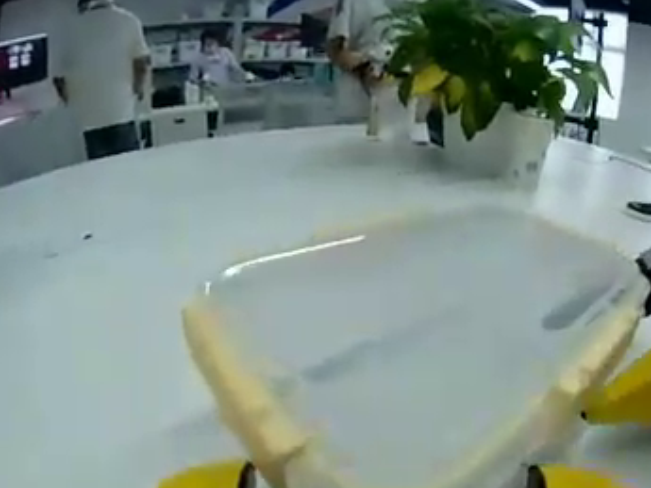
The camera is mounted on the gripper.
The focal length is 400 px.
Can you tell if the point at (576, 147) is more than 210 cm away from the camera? No.
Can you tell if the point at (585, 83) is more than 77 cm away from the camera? No.
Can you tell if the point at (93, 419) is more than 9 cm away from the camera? Yes.
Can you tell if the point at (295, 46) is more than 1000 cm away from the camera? No.
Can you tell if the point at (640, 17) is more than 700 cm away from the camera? No.
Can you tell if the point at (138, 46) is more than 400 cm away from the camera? No.
